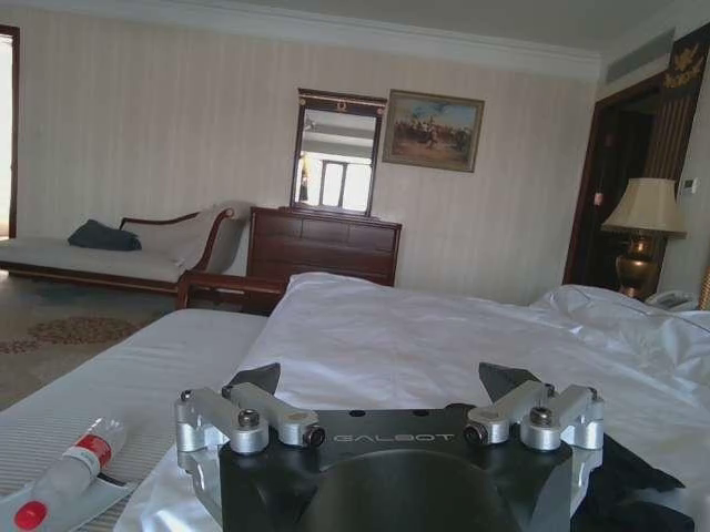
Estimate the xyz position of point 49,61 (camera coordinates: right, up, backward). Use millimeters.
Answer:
(-2508, 1723, -3531)

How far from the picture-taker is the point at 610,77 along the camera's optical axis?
3.45 m

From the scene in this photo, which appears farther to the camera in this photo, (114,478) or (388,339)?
(388,339)

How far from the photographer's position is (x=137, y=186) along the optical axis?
3.67 m

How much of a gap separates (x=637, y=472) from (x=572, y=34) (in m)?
3.73

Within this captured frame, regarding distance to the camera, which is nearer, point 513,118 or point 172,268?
point 172,268

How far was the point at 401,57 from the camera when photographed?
359.3 centimetres

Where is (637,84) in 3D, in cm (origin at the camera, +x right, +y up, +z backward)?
(199.6, 134.0, -308.6)

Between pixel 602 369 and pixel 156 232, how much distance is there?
11.363 feet

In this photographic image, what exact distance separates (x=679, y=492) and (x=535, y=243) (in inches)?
137.39

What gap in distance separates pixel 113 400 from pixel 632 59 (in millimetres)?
3897

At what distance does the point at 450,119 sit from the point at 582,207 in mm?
1341

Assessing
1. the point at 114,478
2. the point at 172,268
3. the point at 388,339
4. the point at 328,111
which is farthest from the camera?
the point at 328,111

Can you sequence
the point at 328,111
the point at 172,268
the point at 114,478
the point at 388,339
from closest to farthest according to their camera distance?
1. the point at 114,478
2. the point at 388,339
3. the point at 172,268
4. the point at 328,111

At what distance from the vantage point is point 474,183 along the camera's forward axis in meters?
3.74

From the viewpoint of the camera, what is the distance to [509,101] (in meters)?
3.66

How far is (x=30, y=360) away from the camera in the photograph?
7.014 ft

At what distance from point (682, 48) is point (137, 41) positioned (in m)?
3.92

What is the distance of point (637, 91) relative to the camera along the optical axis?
3081mm

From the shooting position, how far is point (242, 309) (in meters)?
3.44

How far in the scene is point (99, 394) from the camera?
963 mm

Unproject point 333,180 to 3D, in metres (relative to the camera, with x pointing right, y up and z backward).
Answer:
(-0.200, 0.778, -3.681)
